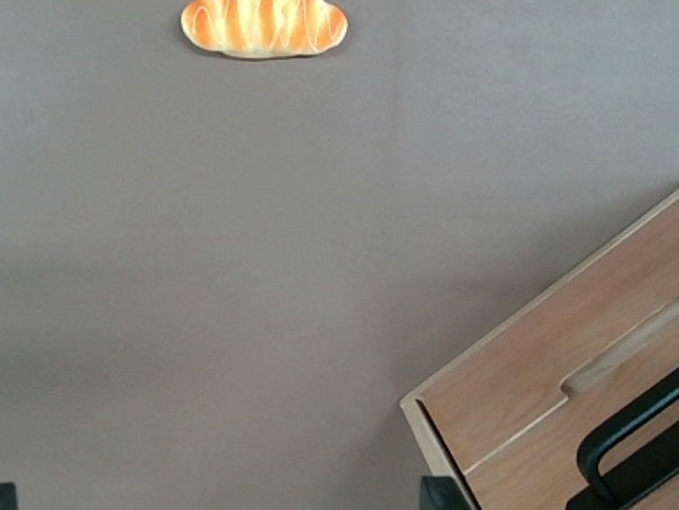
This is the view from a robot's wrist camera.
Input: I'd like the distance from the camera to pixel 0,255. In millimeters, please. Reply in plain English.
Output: It's about 580 mm away.
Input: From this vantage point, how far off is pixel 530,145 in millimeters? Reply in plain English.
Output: Close to 613 mm.
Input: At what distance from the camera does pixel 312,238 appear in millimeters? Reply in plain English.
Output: It's 606 mm away.
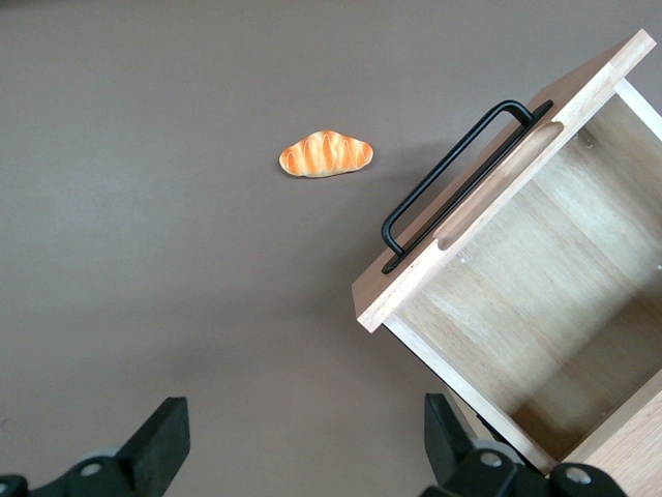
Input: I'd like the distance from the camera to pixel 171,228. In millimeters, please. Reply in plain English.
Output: It's about 618 mm away.
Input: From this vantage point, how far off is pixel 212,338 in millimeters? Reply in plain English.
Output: Close to 634 mm.
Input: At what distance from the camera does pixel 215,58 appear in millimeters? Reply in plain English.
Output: It's 595 mm away.
